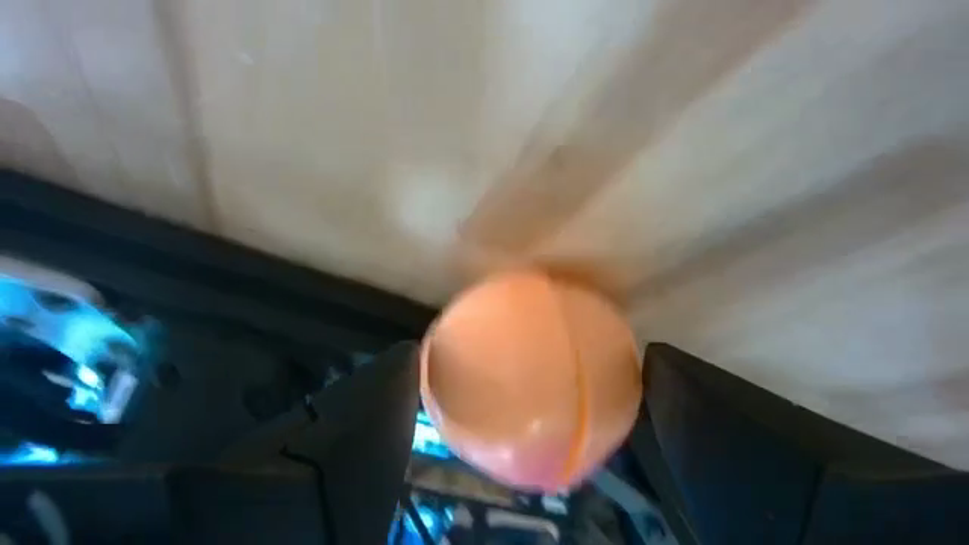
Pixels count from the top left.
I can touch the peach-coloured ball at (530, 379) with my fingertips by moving 0.0 in to the left, 0.0 in down and 0.2 in back.
